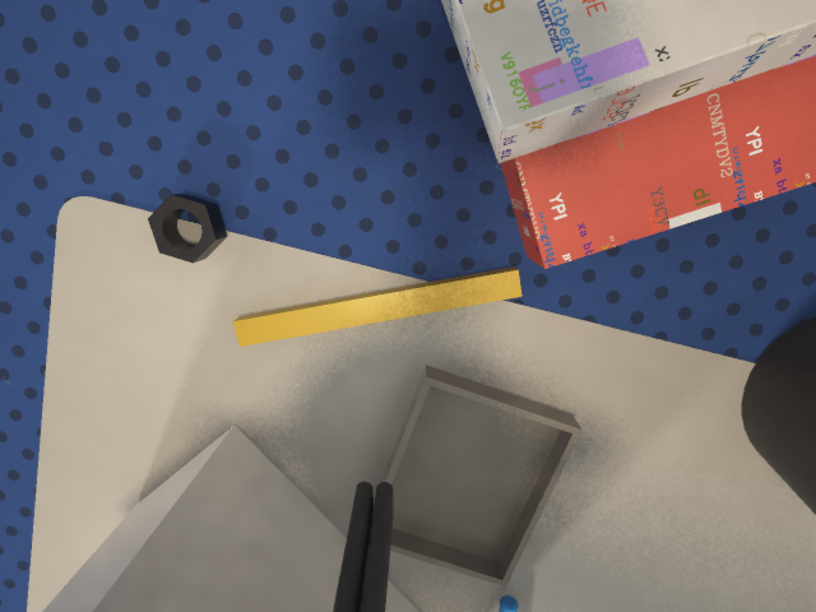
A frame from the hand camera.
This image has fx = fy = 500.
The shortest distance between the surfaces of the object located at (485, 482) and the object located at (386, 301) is 2.0 centimetres.
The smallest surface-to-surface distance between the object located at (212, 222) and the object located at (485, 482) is 8.1 centimetres.
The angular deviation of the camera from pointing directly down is 14°.
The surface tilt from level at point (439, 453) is 0°.
